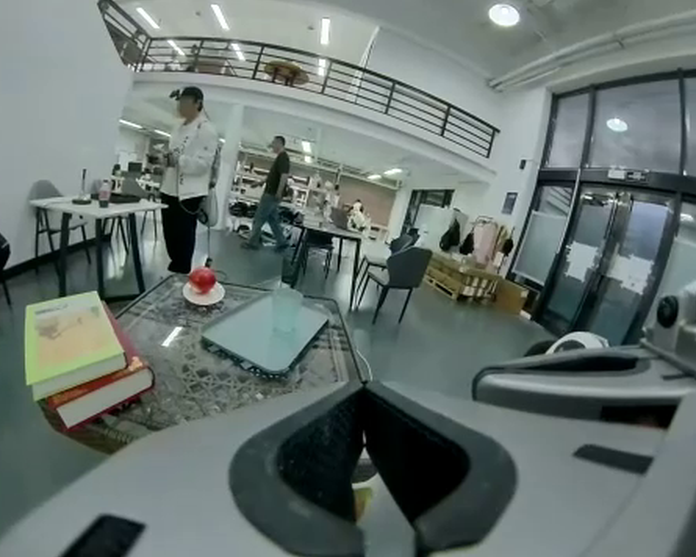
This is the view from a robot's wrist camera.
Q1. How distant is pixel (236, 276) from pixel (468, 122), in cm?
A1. 524.8 cm

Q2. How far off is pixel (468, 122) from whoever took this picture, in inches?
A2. 161.0 in

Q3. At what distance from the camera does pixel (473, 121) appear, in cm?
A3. 415.7 cm

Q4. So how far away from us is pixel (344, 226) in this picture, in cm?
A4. 244.3 cm

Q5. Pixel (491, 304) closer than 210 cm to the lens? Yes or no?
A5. No

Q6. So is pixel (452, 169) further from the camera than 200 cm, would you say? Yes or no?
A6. Yes

